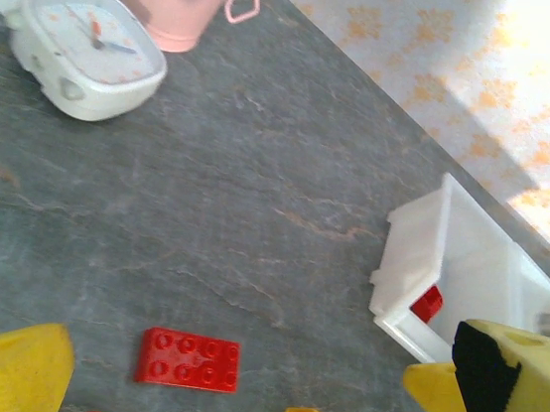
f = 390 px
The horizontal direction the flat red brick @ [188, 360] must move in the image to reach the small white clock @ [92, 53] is left.
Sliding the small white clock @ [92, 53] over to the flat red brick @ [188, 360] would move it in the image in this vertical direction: down.
